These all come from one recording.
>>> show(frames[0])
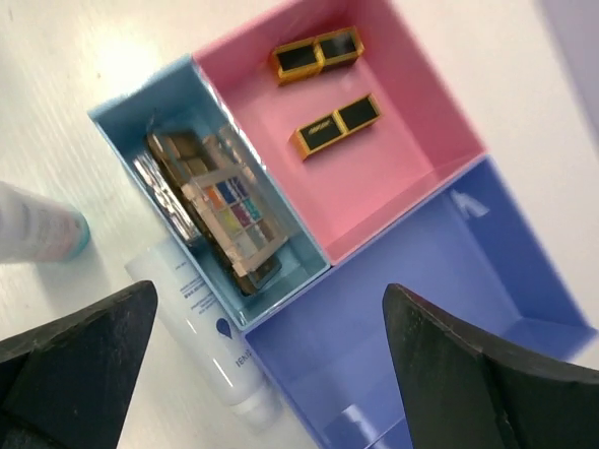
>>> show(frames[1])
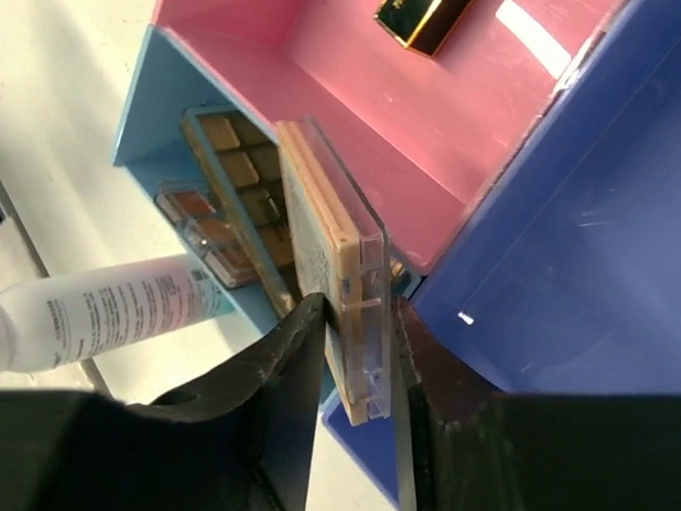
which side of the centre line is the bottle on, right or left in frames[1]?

left

